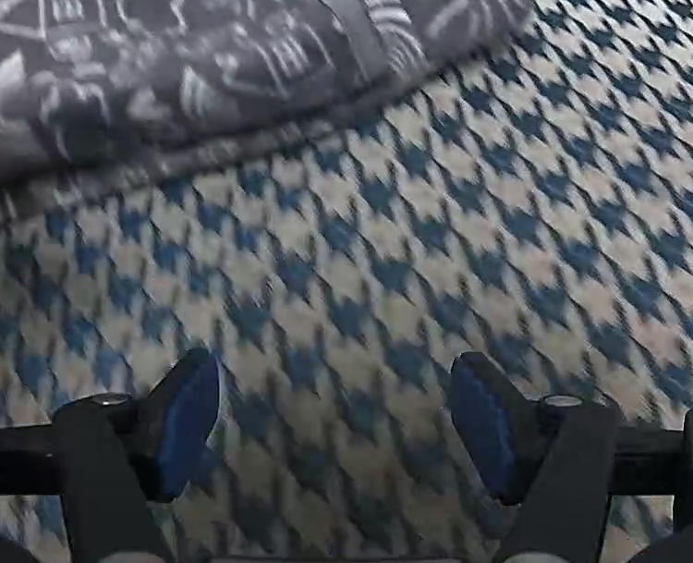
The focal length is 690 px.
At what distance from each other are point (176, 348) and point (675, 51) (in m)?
0.247

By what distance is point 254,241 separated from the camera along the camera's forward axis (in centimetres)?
24.6

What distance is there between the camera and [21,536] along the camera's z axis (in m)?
0.177

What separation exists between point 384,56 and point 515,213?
7.4 centimetres

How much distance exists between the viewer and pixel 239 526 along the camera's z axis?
0.622 feet

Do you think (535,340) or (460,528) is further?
(535,340)

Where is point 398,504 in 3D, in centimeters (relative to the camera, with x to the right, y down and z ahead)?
(1.5, 6.4, 18.9)

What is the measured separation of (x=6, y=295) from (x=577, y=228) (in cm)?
21.6

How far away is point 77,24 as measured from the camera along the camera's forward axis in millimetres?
246

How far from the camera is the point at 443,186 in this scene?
255 millimetres

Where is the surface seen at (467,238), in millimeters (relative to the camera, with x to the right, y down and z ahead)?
(43, -15, 241)

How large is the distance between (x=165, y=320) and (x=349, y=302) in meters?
0.063

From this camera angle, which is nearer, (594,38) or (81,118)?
(81,118)

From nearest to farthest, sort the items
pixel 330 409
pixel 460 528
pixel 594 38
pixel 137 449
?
pixel 137 449 < pixel 460 528 < pixel 330 409 < pixel 594 38

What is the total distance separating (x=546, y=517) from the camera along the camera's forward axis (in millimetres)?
68

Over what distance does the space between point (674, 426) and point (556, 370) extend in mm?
42

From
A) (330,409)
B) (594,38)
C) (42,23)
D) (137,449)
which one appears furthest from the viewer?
(594,38)

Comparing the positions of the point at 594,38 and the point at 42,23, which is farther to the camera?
the point at 594,38

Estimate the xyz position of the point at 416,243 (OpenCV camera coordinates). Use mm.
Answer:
(24, -13, 241)

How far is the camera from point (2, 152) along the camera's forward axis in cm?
21.7

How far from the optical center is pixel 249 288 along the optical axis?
0.234m

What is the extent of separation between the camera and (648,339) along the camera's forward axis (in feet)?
0.680

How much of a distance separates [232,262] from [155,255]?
3.3 centimetres
